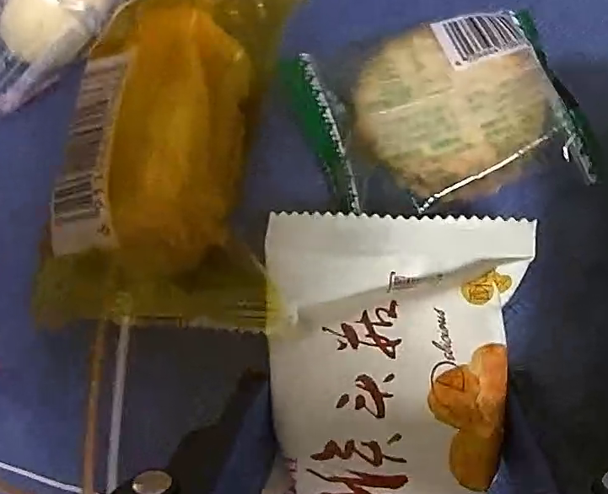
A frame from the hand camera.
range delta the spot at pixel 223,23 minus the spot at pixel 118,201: 23 mm
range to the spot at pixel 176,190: 118 mm
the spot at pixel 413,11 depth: 161 mm
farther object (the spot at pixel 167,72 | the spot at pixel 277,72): the spot at pixel 277,72
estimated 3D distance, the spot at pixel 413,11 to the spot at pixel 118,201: 115 mm
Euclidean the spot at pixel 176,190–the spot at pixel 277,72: 66 mm
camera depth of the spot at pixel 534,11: 150 mm
